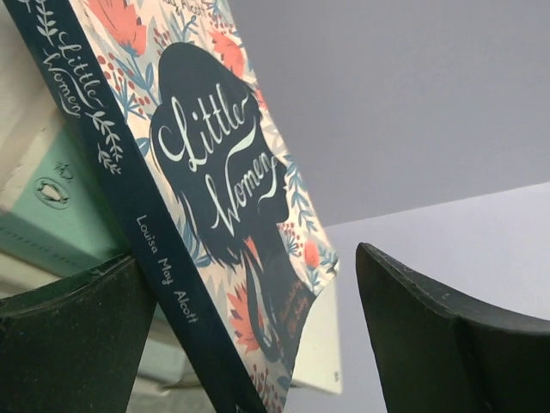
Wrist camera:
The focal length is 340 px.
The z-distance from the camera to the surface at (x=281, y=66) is 48 cm.
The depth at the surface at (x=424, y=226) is 76 cm.
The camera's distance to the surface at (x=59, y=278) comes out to 13 cm.
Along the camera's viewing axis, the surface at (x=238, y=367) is 11 cm out.
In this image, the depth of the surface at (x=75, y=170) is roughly 12 cm.
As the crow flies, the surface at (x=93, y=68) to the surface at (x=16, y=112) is 3 cm.
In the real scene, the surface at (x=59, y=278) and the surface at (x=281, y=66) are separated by 43 cm, point to point.
